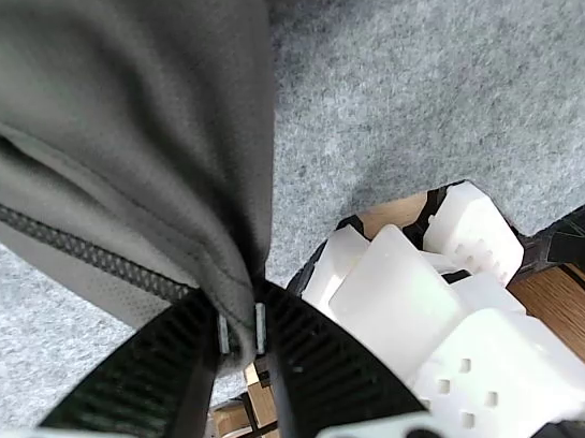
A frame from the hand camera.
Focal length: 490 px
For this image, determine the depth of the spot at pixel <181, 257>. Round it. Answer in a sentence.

From the lens, the spot at pixel <181, 257> is about 13 cm away.

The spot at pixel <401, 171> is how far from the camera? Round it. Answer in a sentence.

The spot at pixel <401, 171> sits 20 cm from the camera.

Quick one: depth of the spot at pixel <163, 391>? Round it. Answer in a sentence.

In this image, the depth of the spot at pixel <163, 391> is roughly 9 cm.

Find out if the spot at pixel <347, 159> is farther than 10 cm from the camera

yes

